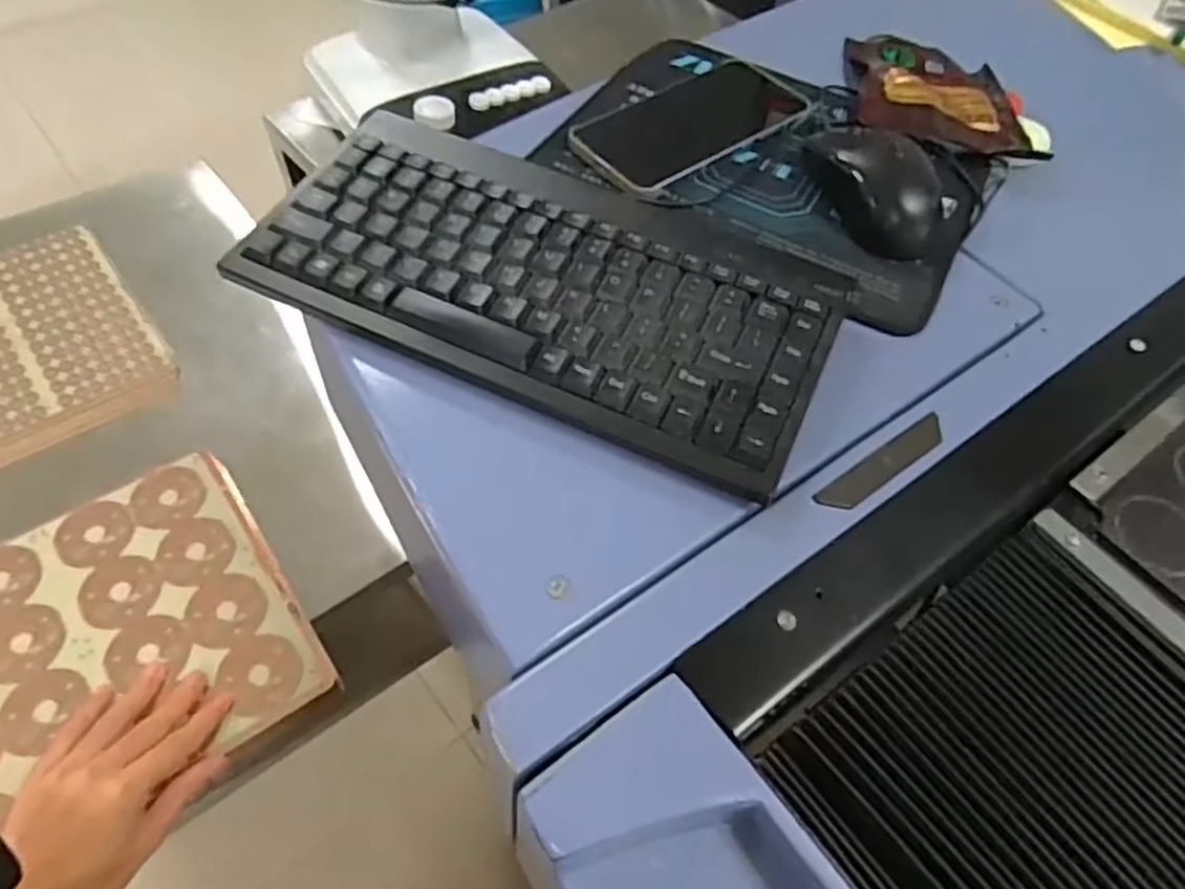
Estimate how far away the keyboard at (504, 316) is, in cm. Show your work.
Edge pixels: (292, 189), (810, 404)
Real span ~ 29.1 cm
Apparent span = sqrt((810 - 292)**2 + (404 - 189)**2) = 561 px
Focal length ~ 760 px
Distance = focal length * real span / apparent span = 760 * 29.1 / 561 = 39.4 cm
